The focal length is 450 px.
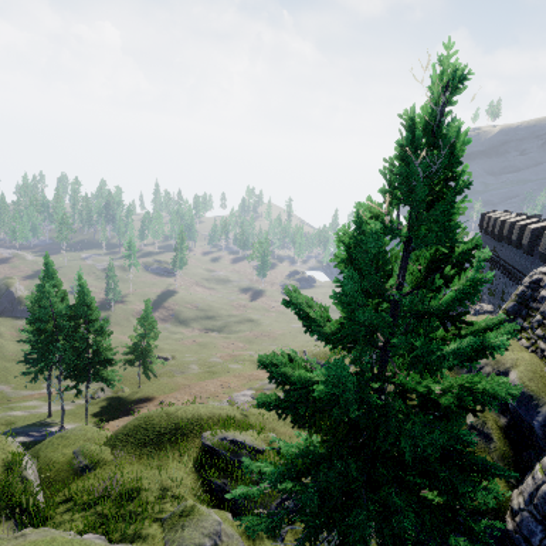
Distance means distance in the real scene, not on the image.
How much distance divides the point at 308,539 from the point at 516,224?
31.9 m

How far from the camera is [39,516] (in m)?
13.0

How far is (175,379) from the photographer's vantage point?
54904 mm

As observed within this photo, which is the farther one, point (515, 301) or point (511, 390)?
point (515, 301)

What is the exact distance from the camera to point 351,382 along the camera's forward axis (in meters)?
7.00

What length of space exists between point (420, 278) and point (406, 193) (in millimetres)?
1856

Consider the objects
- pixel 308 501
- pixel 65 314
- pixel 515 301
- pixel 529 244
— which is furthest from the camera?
pixel 65 314

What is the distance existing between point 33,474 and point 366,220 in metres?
15.0

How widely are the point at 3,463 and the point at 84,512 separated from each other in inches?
149

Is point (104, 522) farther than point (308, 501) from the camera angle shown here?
Yes

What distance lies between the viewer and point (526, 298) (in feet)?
64.1

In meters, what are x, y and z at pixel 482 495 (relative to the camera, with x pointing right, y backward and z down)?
(3.50, -6.89, 3.70)

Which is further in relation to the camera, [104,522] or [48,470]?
[48,470]

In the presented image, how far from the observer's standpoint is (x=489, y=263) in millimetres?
42692

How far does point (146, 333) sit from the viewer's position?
160ft

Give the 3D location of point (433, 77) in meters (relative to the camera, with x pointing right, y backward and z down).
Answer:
(2.64, -7.68, -3.12)

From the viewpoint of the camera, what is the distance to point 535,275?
64.1ft

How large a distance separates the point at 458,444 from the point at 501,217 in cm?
3728

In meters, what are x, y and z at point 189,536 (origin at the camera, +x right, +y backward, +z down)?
(-2.14, -11.05, 6.81)

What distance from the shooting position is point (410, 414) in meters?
7.99

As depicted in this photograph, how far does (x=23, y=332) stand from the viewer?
4123 cm

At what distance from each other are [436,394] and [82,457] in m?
14.9

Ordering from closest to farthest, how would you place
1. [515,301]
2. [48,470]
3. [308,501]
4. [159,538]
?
[308,501] < [159,538] < [48,470] < [515,301]
